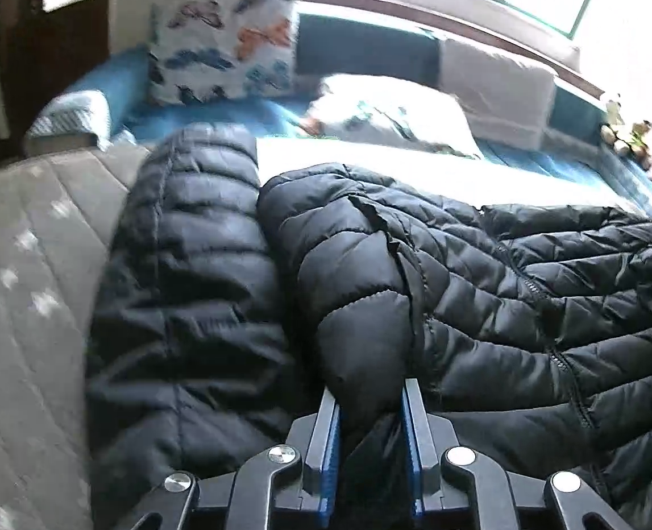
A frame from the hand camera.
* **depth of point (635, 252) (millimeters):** 194
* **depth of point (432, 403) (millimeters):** 115
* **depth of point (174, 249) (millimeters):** 152
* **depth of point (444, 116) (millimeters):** 1087
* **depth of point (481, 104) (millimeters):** 1404
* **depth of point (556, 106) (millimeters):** 1437
